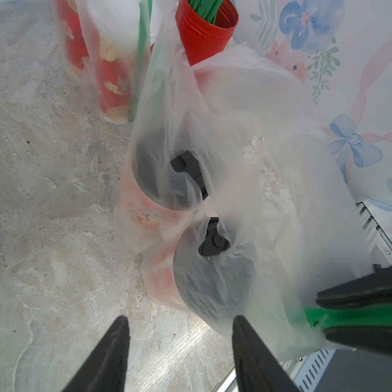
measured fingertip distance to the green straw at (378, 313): 3.4 in
